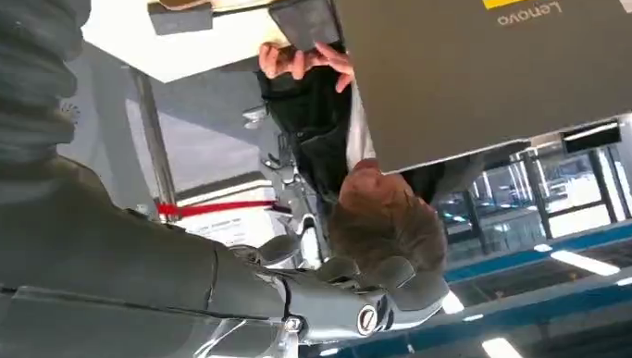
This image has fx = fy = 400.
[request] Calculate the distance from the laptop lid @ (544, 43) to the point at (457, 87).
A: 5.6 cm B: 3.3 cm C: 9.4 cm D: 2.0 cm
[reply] C
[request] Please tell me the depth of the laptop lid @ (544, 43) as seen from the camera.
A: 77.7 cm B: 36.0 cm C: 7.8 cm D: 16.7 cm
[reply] B
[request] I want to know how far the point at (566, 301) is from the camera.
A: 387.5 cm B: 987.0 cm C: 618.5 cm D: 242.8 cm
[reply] A
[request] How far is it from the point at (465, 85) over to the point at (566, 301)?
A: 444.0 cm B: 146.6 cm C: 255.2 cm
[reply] A
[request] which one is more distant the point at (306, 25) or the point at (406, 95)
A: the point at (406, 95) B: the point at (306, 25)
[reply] B
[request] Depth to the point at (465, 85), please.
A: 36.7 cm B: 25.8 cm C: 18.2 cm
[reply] A
